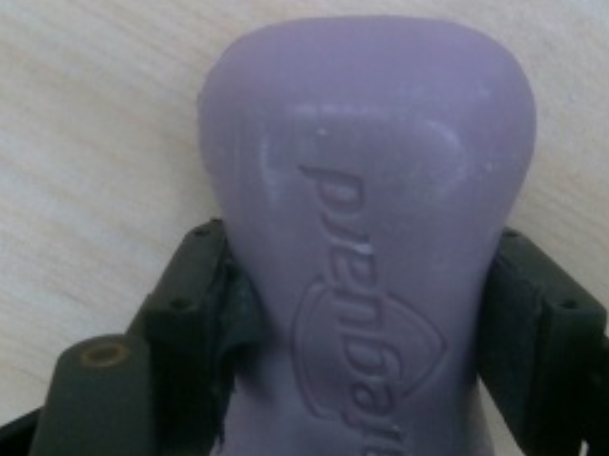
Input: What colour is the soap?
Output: The soap is a muted light purple.
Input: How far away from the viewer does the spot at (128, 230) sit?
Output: 11.3 cm.
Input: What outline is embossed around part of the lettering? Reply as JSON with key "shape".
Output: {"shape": "shield"}
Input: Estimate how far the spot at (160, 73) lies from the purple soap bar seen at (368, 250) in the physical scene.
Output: 5.9 cm.
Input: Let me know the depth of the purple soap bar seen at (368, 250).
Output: 7.2 cm.
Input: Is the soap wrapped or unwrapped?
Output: The soap is unwrapped.
